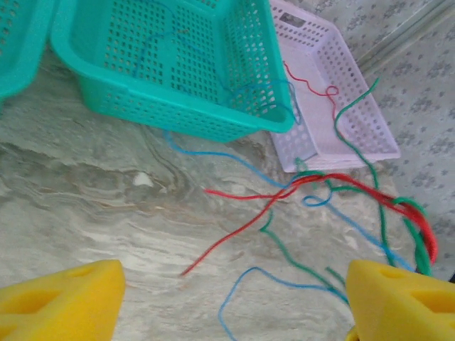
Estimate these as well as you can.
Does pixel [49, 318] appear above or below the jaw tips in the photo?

Below.

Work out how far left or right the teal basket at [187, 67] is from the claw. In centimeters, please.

Left 7.3 centimeters.

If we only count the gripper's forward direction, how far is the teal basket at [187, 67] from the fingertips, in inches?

Approximately 15.3 inches.

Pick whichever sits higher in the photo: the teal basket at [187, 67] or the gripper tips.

The teal basket at [187, 67].

